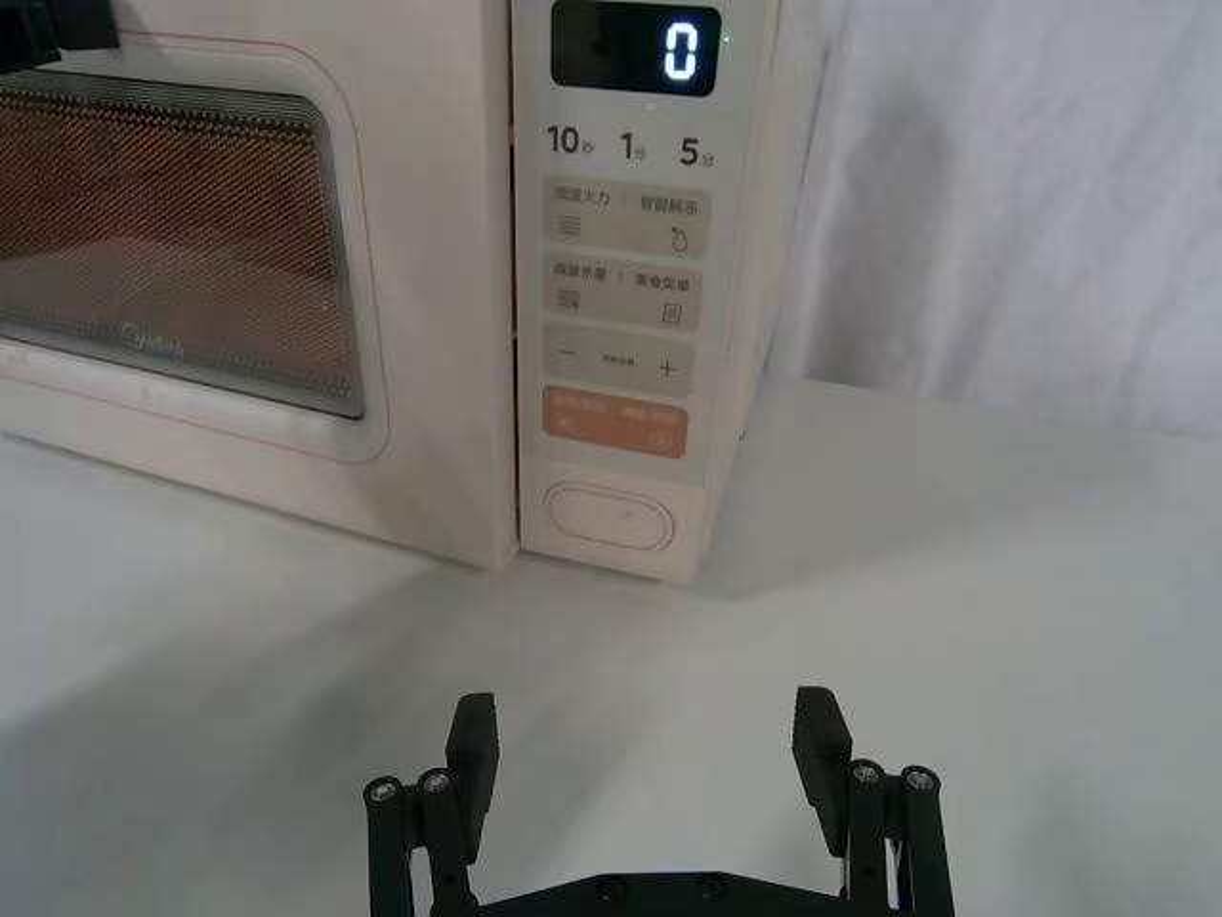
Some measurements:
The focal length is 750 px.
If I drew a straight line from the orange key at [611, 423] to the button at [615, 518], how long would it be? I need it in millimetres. It's about 46 mm.
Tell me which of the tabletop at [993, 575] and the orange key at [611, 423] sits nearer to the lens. The orange key, by the look of it.
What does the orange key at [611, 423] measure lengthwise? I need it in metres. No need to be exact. Looks like 0.06 m.
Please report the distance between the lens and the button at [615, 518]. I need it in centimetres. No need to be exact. Looks like 32 cm.
